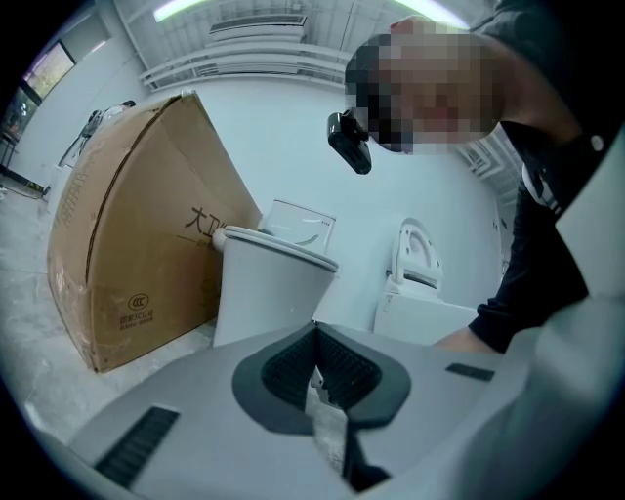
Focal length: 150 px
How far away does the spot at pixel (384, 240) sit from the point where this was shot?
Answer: Approximately 102.2 cm.
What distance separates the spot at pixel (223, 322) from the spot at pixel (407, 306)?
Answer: Approximately 77.1 cm.
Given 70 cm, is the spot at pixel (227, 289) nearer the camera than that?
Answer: Yes.
